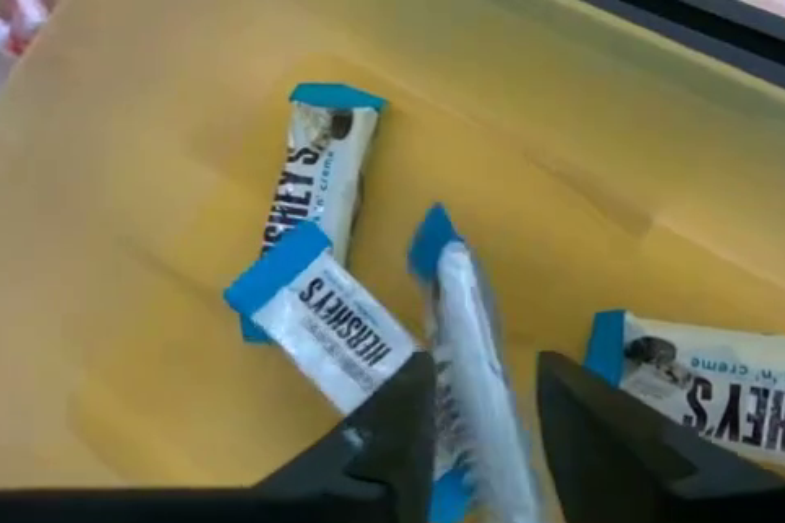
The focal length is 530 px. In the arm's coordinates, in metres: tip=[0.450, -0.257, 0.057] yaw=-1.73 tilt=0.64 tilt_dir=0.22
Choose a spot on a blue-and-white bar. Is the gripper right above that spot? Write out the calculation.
Blue-and-white bar: at (476, 391)
Spot straight below the gripper: (515, 385)
Gap right in the image ~ -0.009 m
Gap up in the image ~ -0.002 m
Image right, in the arm's axes = (cos(yaw), sin(yaw)) = (cos(-1.73), sin(-1.73)) = (-0.159, -0.987)
Image up, in the arm's axes = (-sin(yaw), cos(yaw)) = (0.987, -0.159)
Move = gap right * image right + gap up * image up = -0.009 * (-0.159, -0.987) + (-0.002) * (0.987, -0.159) = (-0.001, 0.009) m
Goal = tip + move = (0.450, -0.257) + (-0.001, 0.009) = (0.449, -0.248) m
Length of the move = sqrt((-0.001)**2 + 0.009**2) = 0.009 m
Lined up (within 0.02 m)? 0.009 < 0.02, so yes
